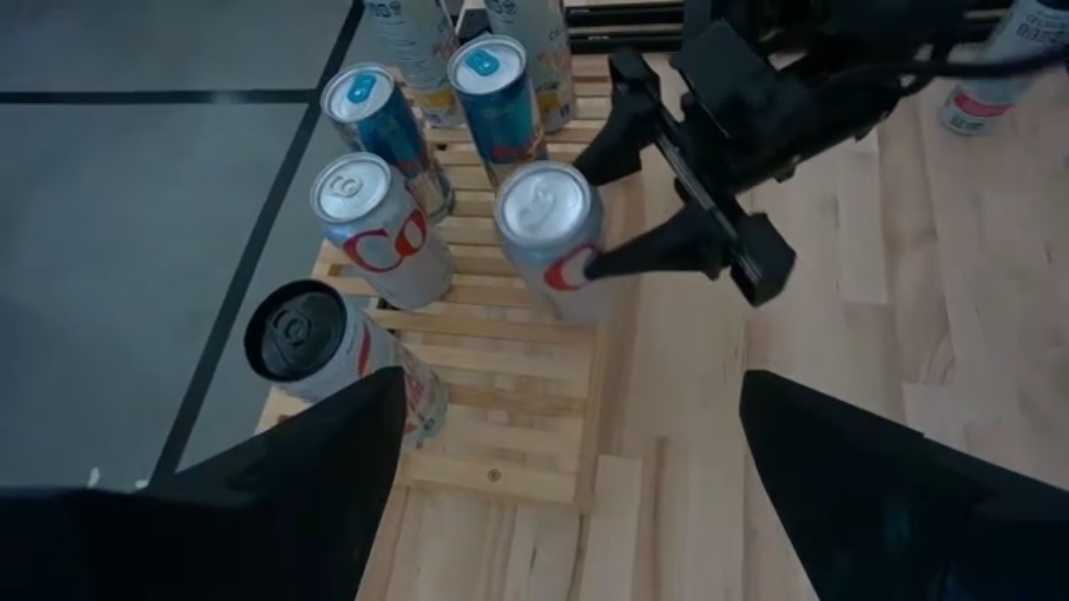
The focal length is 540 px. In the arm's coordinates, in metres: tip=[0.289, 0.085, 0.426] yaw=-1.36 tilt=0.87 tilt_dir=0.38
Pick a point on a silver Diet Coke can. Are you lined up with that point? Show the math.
Silver Diet Coke can: pixel (318, 344)
Where the gripper would land if lowered vertically: (648, 557)
Error right in the picture ≈ -0.139 m
Error up in the picture ≈ 0.073 m
Picture right, in the arm's axes = (cos(yaw), sin(yaw)) = (cos(-1.36), sin(-1.36)) = (0.209, -0.978)
Picture up, in the arm's axes = (-sin(yaw), cos(yaw)) = (0.978, 0.209)
Move = error right × picture right + error up × picture up = -0.139 × (0.209, -0.978) + 0.073 × (0.978, 0.209) = (0.042, 0.151) m
Target = tip + move = (0.289, 0.085) + (0.042, 0.151) = (0.331, 0.236) m
Length of the move = √(0.042² + 0.151²) = 0.157 m
Lined up (within 0.02 m)? 0.157 ≥ 0.02, so no
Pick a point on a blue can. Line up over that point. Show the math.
Blue can: pixel (364, 107)
Where the gripper would land if lowered vertically: (648, 557)
Error right in the picture ≈ -0.148 m
Error up in the picture ≈ 0.247 m
Picture right, in the arm's axes = (cos(yaw), sin(yaw)) = (cos(-1.36), sin(-1.36)) = (0.209, -0.978)
Picture up, in the arm's axes = (-sin(yaw), cos(yaw)) = (0.978, 0.209)
Move = error right × picture right + error up × picture up = -0.148 × (0.209, -0.978) + 0.247 × (0.978, 0.209) = (0.211, 0.196) m
Target = tip + move = (0.289, 0.085) + (0.211, 0.196) = (0.500, 0.281) m
Length of the move = √(0.211² + 0.196²) = 0.288 m
Lined up to begin with (within 0.02 m)? 0.288 ≥ 0.02, so no
